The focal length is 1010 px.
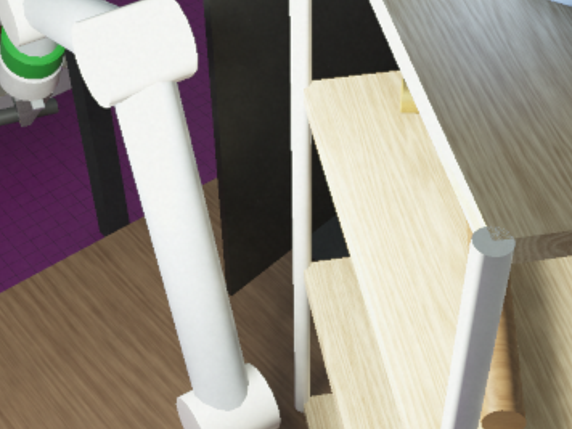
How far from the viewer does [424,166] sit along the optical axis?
29.07 inches

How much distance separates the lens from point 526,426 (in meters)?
0.58

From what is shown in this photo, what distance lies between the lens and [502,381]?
22.35 inches

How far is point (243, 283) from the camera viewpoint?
1.07 m

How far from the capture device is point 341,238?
1.29m

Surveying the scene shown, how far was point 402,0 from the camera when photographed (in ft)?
1.66
